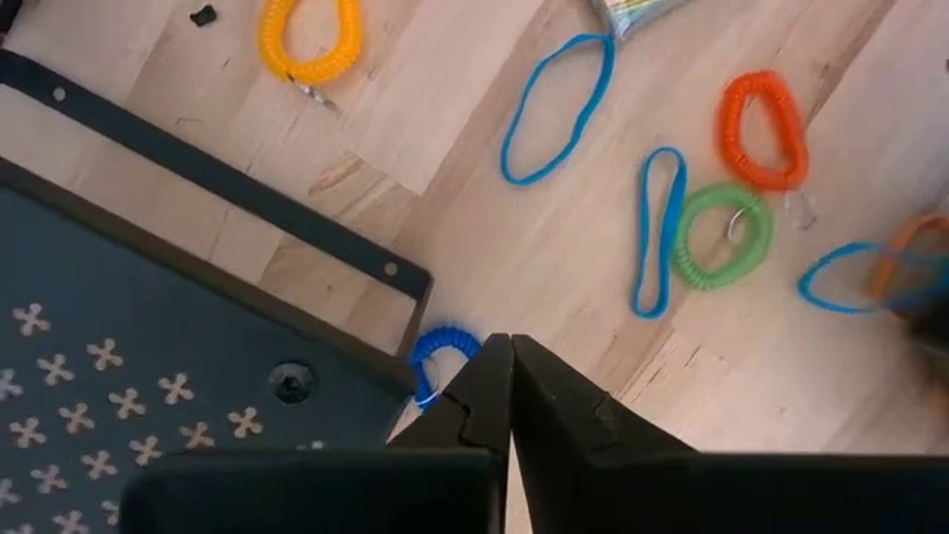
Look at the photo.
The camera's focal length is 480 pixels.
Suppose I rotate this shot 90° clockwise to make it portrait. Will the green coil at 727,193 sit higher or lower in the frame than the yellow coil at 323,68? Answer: Lower
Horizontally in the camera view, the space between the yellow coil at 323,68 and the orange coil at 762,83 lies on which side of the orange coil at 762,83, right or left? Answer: Left
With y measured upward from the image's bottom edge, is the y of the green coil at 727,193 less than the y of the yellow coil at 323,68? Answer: Yes
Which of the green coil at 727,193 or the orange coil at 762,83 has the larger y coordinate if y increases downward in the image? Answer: The green coil
